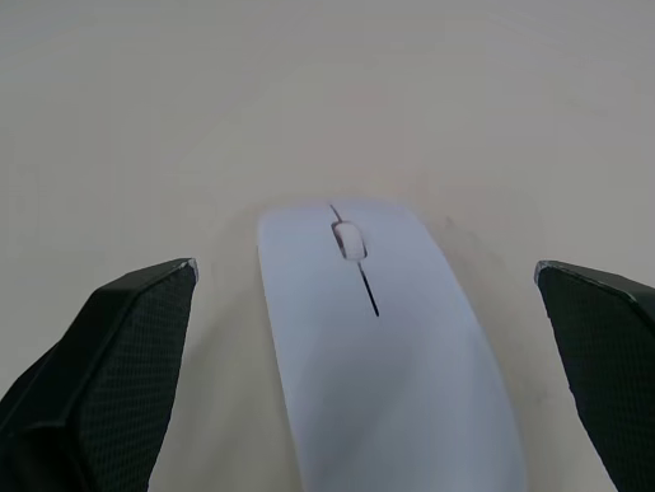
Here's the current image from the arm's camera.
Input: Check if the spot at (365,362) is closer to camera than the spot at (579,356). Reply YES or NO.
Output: NO
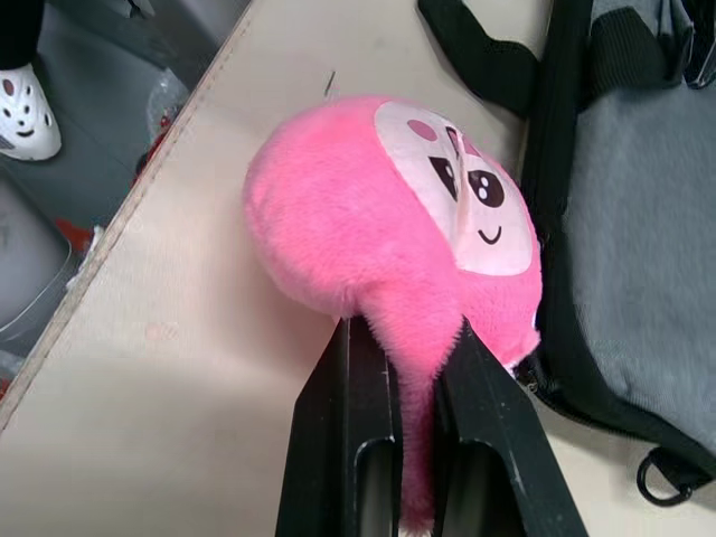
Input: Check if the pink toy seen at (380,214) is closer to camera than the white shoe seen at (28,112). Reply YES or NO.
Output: YES
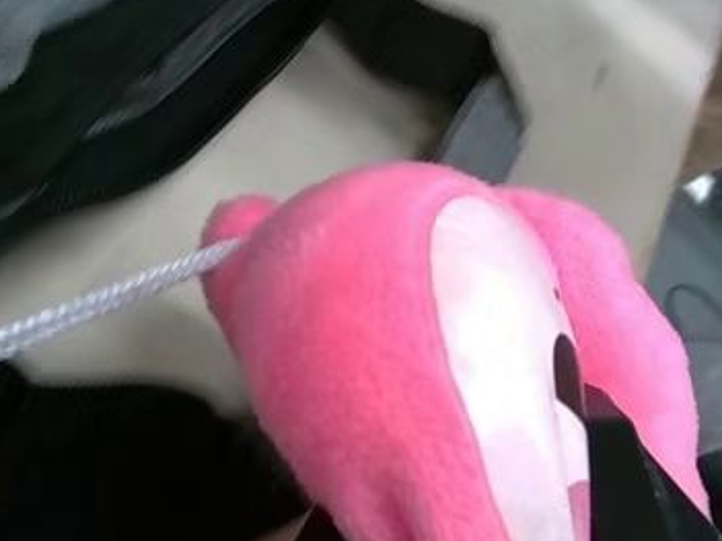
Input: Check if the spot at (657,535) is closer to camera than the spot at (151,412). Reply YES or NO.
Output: YES
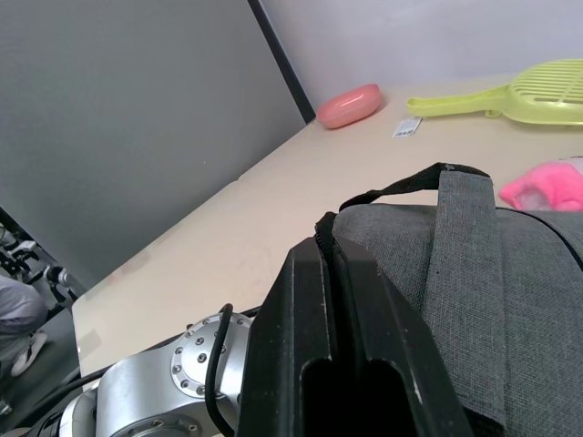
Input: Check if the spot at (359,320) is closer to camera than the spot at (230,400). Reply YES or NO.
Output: YES
